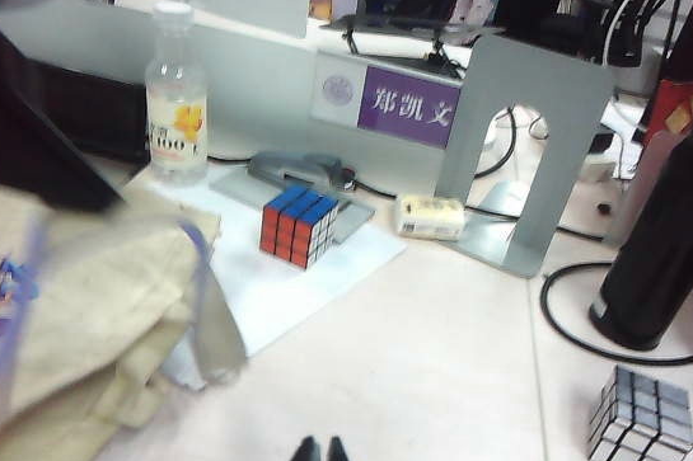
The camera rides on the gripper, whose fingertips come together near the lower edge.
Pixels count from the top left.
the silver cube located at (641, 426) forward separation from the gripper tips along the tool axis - 9.1 inches
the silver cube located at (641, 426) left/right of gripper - right
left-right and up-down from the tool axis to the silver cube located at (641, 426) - right 8.0 inches; down 10.9 inches
